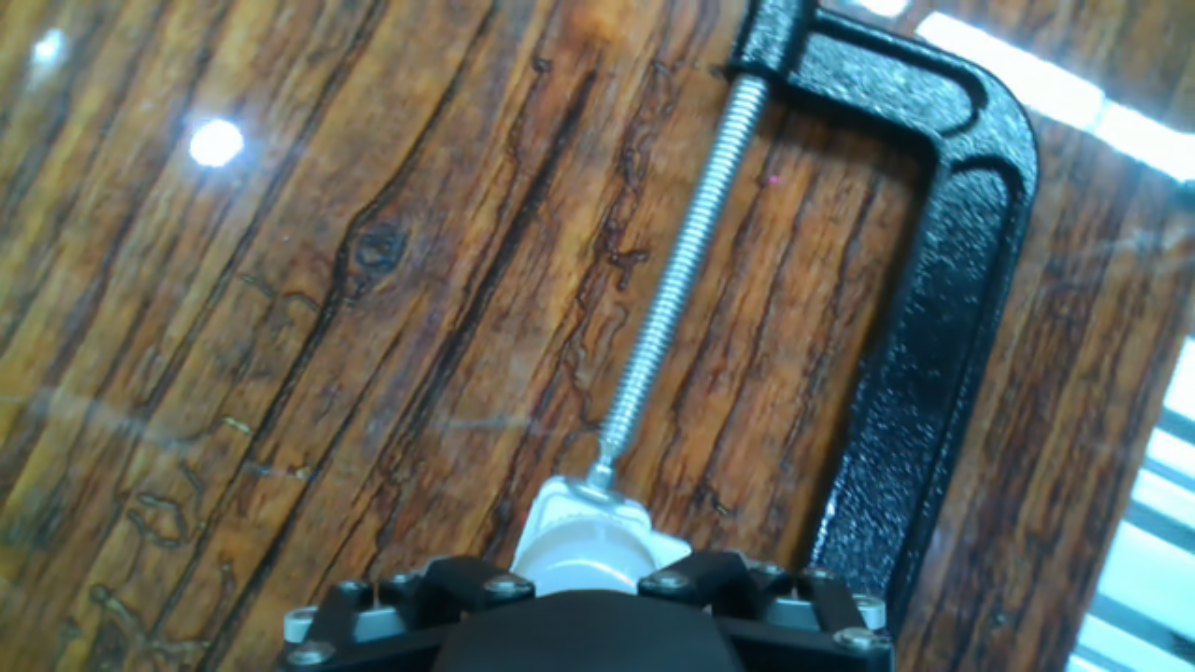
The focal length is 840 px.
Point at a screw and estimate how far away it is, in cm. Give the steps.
Position in the image: (676, 262)
Endpoints: (599, 481), (756, 78)
Size in pixels = √((756 - 599)² + (481 - 78)²) = 433 px
Physical size ≈ 16.9 cm
Depth = focal length × physical size / size in pixels = 840 × 16.9 / 433 = 32.8 cm
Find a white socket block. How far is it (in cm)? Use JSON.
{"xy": [589, 542], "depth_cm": 22.1}
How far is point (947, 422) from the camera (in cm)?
33.1
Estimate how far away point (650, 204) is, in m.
0.35
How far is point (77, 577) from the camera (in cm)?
34.0
